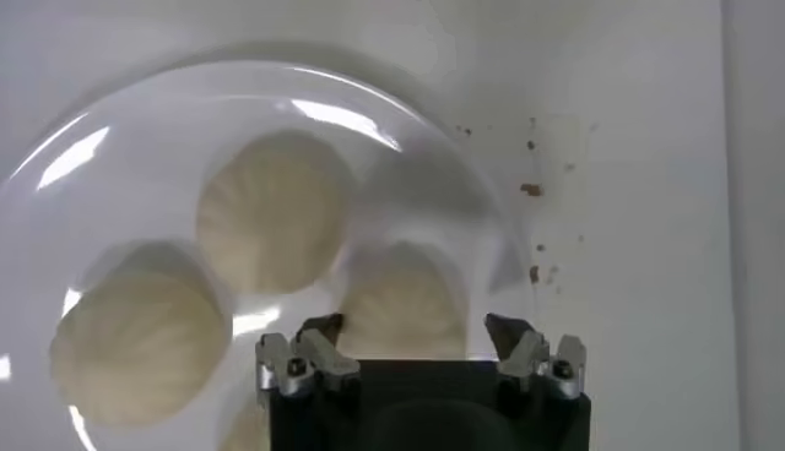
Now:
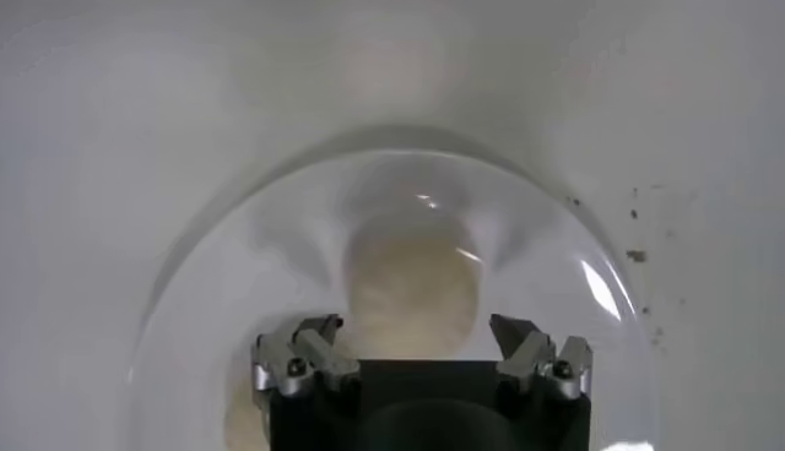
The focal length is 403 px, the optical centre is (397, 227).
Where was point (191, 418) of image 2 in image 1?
[39, 351]
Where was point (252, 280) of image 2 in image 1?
[104, 204]
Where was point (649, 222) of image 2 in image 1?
[546, 154]
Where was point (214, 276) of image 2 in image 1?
[60, 199]
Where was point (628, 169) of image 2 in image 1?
[525, 98]
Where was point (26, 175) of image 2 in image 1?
out of view
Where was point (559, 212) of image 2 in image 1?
[439, 137]
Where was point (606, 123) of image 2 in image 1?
[501, 47]
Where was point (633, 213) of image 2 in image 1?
[530, 145]
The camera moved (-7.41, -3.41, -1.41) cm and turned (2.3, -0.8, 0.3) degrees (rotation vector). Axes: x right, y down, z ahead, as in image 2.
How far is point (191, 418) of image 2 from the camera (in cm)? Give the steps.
Match in image 1: (39, 351)
Lens distortion: small
Without the rotation = (39, 351) rotated by (-2.3, 0.8, -0.3) degrees = (45, 369)
Shift in x = 45 - 191 = -146 px
Pixels from centre = 45 - 397 = -352 px
Depth = (focal length · move right - pixels from centre · move ahead) / shift = (403 · (-7.41) - (-352) · (-1.41)) / (-146) = (-2986.23 - 496.32) / (-146) = -3482.55 / (-146) = 23.9 cm
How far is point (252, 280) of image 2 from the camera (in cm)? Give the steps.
Match in image 1: (104, 204)
Lens distortion: small
Without the rotation = (104, 204) rotated by (-2.3, 0.8, -0.3) degrees = (113, 222)
Shift in x = 113 - 252 = -139 px
Pixels from centre = 113 - 397 = -284 px
Depth = (focal length · move right - pixels from centre · move ahead) / shift = (403 · (-7.41) - (-284) · (-1.41)) / (-139) = (-2986.23 - 400.44) / (-139) = -3386.67 / (-139) = 24.4 cm
